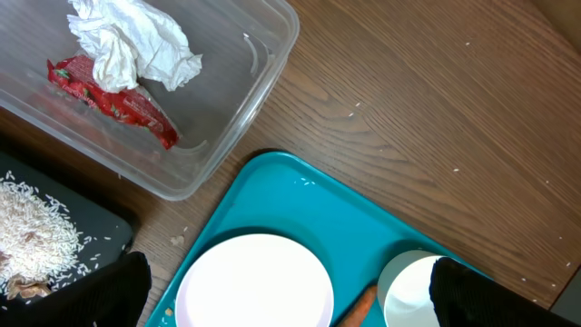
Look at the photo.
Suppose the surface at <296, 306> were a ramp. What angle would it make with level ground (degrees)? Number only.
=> 2
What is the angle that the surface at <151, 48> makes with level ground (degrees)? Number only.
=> 28
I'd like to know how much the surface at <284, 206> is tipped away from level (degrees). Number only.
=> 0
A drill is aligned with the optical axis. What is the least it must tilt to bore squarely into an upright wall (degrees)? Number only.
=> 79
